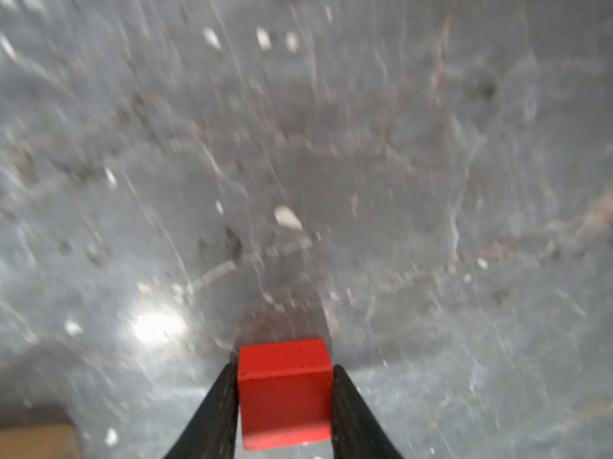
Find the distance between the red cube located at (283, 393) and the camera. Answer in millimetres. Roughly is fine. Reply in plain English.
Answer: Somewhere near 82 millimetres.
Report the point-to-point distance between point (337, 250) and the red cube located at (283, 393). Answer in millimetres. Roughly is fine. Reply in plain English.
Answer: Just about 46 millimetres.
How far does point (422, 225) lie from the point of view of this shot (millimetres)? Roughly is fine. Reply in plain English.
Answer: I'd say 93 millimetres.
Give me the depth of point (337, 250). Answer in millimetres. Roughly is fine. Reply in plain English.
Answer: About 89 millimetres from the camera.
